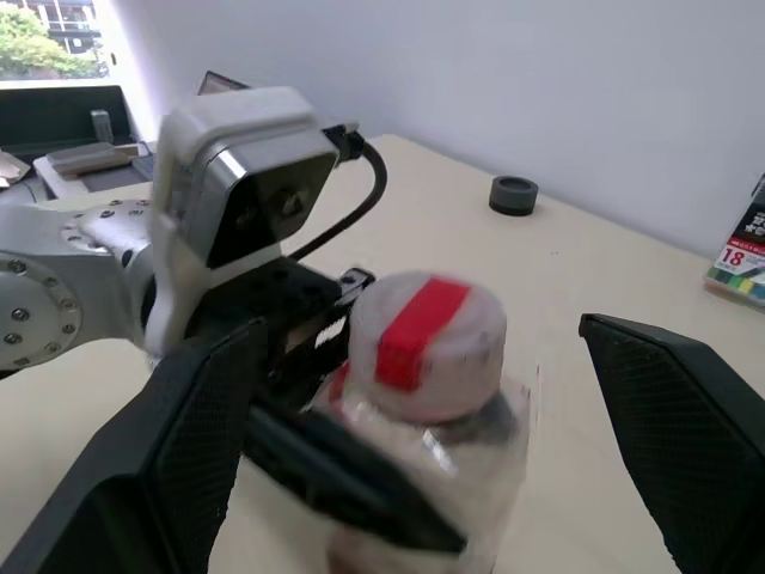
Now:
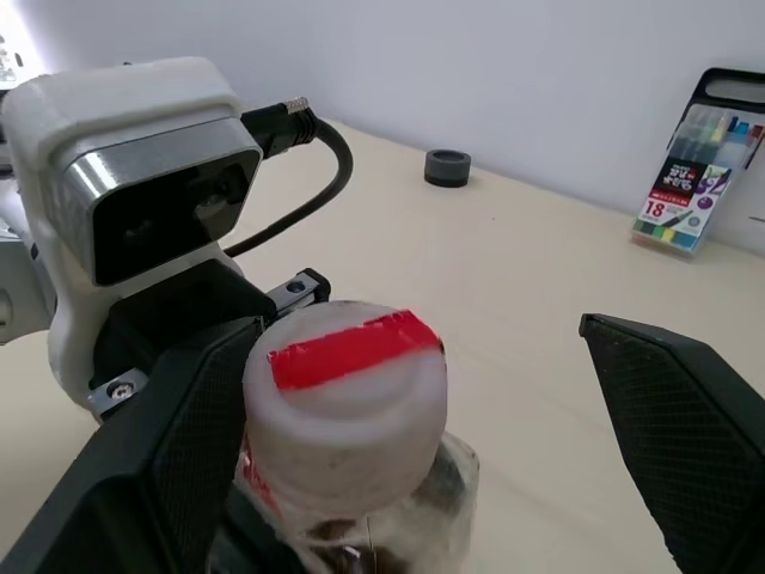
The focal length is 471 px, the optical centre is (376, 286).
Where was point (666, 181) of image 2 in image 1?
[748, 229]
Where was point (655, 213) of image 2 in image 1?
[733, 262]
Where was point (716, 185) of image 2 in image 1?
out of view
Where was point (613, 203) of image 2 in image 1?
[688, 244]
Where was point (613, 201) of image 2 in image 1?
[688, 242]
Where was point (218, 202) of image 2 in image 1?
moved
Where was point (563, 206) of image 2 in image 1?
[633, 243]
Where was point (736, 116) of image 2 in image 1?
out of view
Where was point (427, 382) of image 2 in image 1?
moved
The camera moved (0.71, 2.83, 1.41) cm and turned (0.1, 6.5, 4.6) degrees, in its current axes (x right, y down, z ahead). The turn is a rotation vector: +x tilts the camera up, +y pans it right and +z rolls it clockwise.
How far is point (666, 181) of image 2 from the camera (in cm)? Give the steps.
Match in image 1: (748, 229)
Lens distortion: small
Without the rotation = (748, 229) rotated by (-0.1, -6.5, -4.6) degrees = (663, 209)
Disparity in y = 209 - 181 = 28 px
Pixels from centre = 209 - 286 = -77 px
Depth = (focal length * move down - pixels from centre * move ahead) / disparity = (471 * 2.83 - (-77) * 1.41) / 28 = (1332.93 - (-108.57)) / 28 = 1441.5 / 28 = 51.5 cm
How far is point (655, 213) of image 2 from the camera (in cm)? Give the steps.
Match in image 1: (733, 262)
Lens distortion: small
Without the rotation = (733, 262) rotated by (-0.1, -6.5, -4.6) degrees = (653, 240)
Disparity in y = 240 - 213 = 27 px
Pixels from centre = 240 - 286 = -46 px
Depth = (focal length * move down - pixels from centre * move ahead) / disparity = (471 * 2.83 - (-46) * 1.41) / 27 = (1332.93 - (-64.86)) / 27 = 1397.79 / 27 = 51.8 cm
